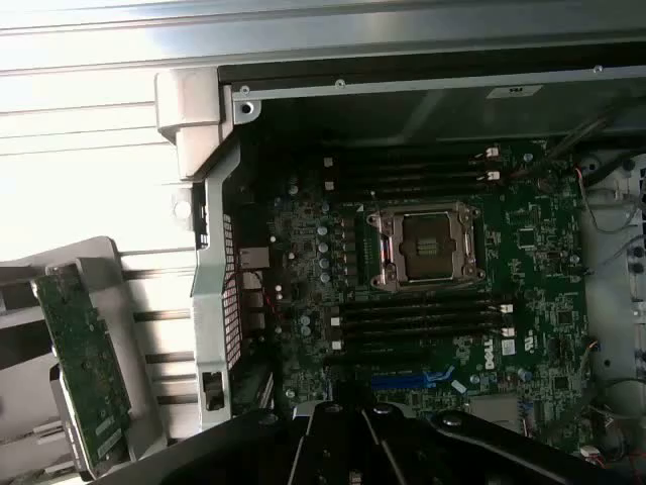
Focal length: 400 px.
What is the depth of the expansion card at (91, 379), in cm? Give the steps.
Physical size: about 16.0 cm
Edge pixels: (62, 268), (113, 463)
Size in pixels = sqrt((113 - 62)^2 + (463 - 268)^2) = 202 px
Depth = focal length * physical size / size in pixels = 400 * 16.0 / 202 = 31.7 cm
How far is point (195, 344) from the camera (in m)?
0.203
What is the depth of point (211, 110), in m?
0.204
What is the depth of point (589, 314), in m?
0.357
